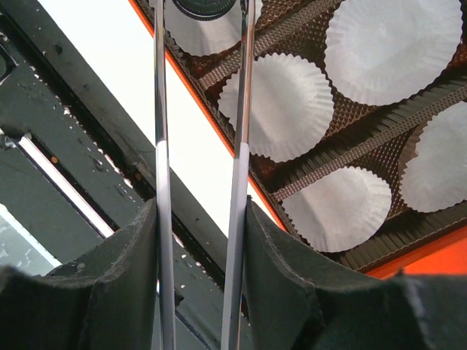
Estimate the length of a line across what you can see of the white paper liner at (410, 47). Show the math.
Actual size ~ 9.3 cm
Edges: (327, 47), (456, 47)
Size in pixels = 456 - 327 = 129 px
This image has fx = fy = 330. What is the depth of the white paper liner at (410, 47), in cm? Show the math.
Depth = focal length * actual size / size in pixels = 330 * 9.3 / 129 = 23.8 cm
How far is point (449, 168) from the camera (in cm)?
28.2
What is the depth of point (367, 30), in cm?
24.6
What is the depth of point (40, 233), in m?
0.322
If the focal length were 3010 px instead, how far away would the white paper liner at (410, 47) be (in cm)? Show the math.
Depth = focal length * actual size / size in pixels = 3010 * 9.3 / 129 = 217.0 cm
